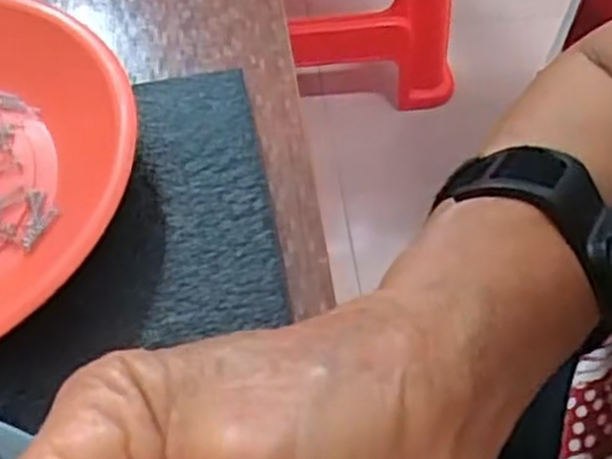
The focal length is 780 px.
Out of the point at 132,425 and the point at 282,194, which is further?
the point at 282,194

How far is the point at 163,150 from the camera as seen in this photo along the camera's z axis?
12.64 inches

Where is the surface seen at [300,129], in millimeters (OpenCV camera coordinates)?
(-3, -45, 352)

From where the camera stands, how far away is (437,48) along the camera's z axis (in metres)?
0.990

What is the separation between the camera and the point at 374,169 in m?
1.010

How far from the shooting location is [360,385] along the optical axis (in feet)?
0.496

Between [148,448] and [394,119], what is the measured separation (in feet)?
2.964

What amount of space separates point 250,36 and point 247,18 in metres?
0.015

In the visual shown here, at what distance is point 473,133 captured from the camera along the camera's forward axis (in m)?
1.048

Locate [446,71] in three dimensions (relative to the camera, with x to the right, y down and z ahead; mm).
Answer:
(179, -206, 1013)

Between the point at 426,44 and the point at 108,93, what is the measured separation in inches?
28.67

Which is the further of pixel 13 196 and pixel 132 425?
pixel 13 196

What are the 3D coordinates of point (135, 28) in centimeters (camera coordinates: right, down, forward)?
(-8.9, -10.5, 39.3)

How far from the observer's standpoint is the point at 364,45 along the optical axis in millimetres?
940

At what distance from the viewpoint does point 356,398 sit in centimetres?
14.9

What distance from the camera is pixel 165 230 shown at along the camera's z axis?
299mm

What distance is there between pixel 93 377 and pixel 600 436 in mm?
243

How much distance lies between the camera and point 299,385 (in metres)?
0.150

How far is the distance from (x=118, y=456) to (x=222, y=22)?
11.09 inches

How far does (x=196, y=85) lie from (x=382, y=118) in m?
0.702
